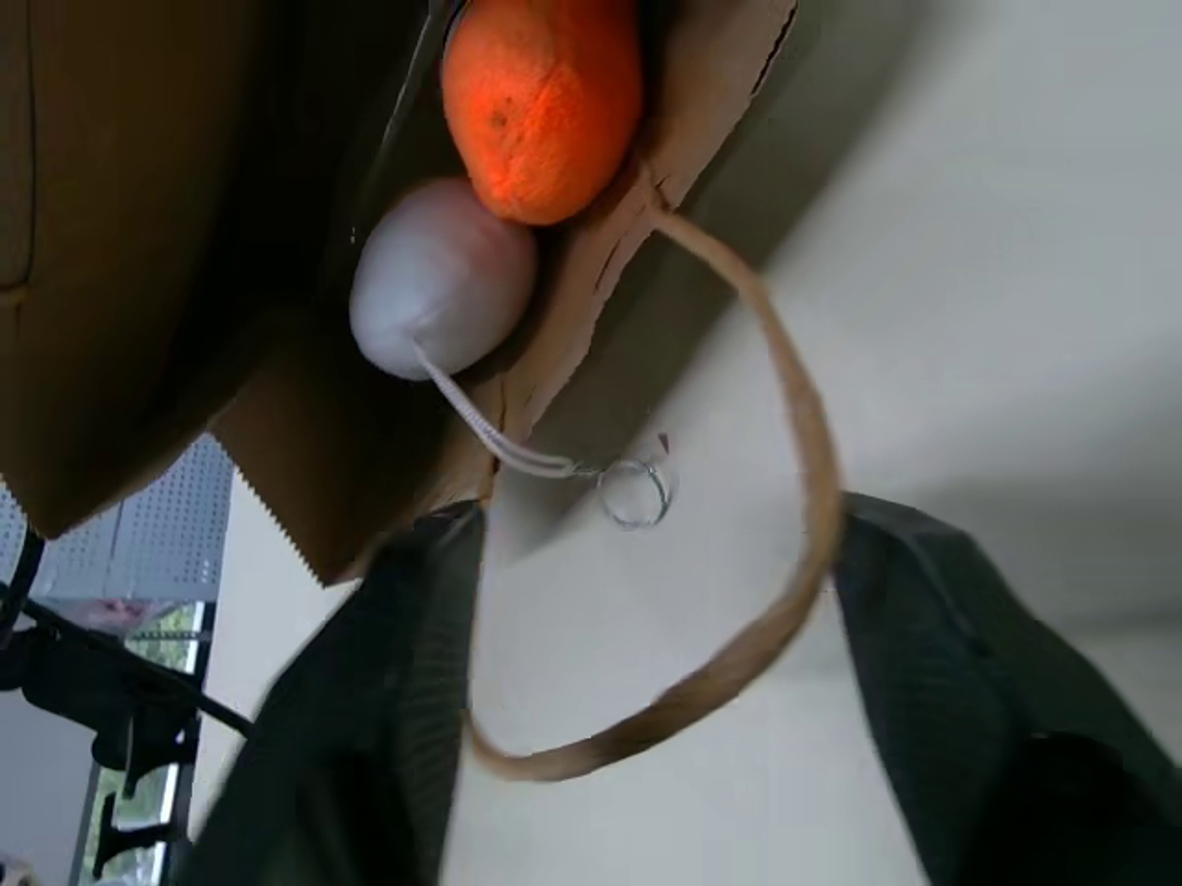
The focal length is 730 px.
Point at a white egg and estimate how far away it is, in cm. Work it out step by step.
Location: (446, 268)
Edge pixels: (375, 365), (493, 216)
Size in the image = sqrt((493 - 375)**2 + (365 - 216)**2) = 190 px
True size ~ 4.6 cm
Depth = focal length * true size / size in the image = 730 * 4.6 / 190 = 17.7 cm
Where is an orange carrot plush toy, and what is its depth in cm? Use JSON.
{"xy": [543, 91], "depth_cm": 14.6}
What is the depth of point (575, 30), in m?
0.145
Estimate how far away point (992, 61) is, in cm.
12.6
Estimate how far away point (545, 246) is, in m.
0.184
